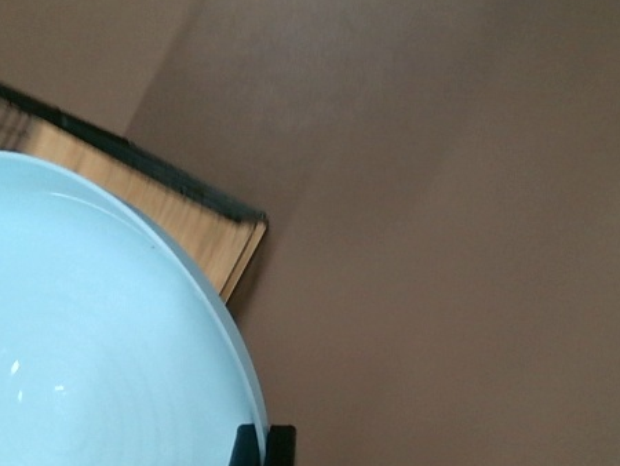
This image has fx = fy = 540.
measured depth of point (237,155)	49.5 cm
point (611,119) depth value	50.1 cm
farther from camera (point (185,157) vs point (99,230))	point (185,157)
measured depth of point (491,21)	49.4 cm
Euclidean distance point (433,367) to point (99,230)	40.8 cm
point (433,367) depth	50.8 cm
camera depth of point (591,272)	50.8 cm
